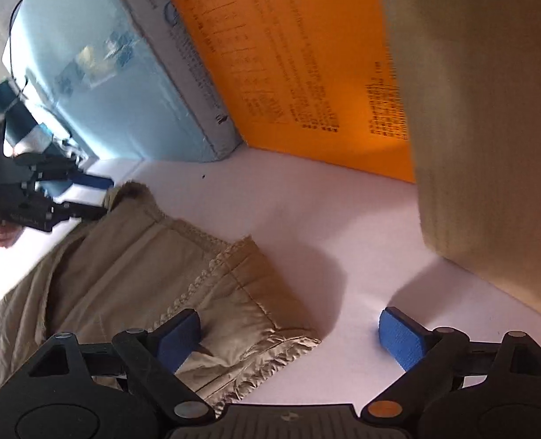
Operator: What is the distance between the camera and the brown carton near [518, 117] (m)?
Robot: 0.07 m
Operator: Is the distance from the camera to point [99, 12] smaller than the distance from the camera to point [424, 300]? Answer yes or no.
Robot: No
Operator: When you look at this photo, can you tell me which of the two, point [512, 167] or point [502, 356], is positioned farther away from the camera that took it?
Robot: Point [512, 167]
Operator: Between point [365, 272] and point [477, 129], which is at greater depth?
Robot: Point [365, 272]
Operator: At what distance from the camera does point [423, 137] appear (m)?
Robot: 0.11 m
